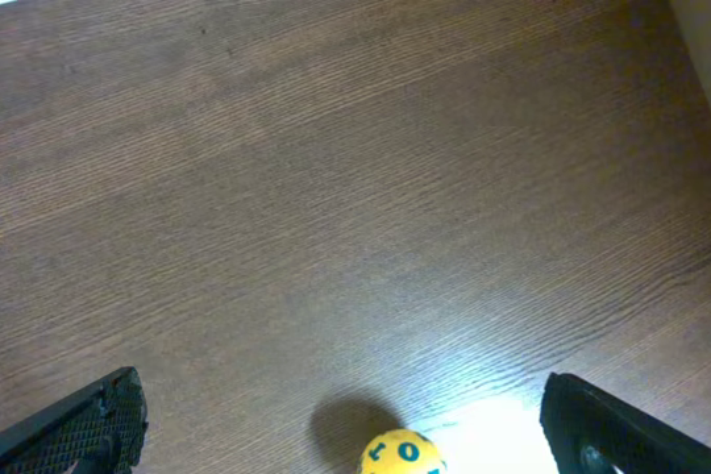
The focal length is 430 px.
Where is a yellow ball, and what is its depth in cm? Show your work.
Pixel: (400, 453)
Edge pixels: (365, 451), (437, 451)
Apparent span = 437 - 365 = 72 px
Real span ≈ 4.9 cm
Depth = focal length · real span / apparent span = 430 · 4.9 / 72 = 29.3 cm
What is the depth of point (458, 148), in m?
0.367
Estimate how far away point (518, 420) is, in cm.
36.4
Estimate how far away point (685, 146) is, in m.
0.426
